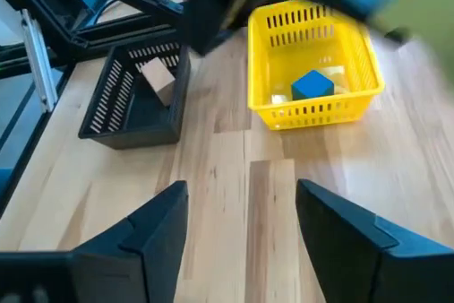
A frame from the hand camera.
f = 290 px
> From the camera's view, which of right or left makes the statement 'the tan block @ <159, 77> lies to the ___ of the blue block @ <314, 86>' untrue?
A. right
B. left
A.
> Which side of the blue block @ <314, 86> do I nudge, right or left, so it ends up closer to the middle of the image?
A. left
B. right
B.
